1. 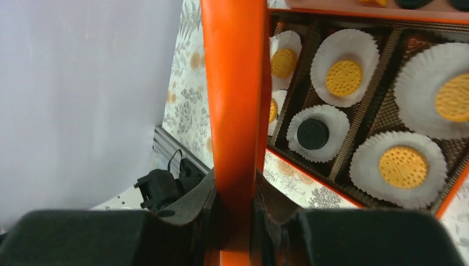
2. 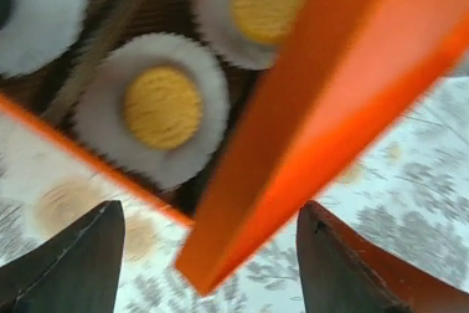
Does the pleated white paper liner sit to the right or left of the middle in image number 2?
left

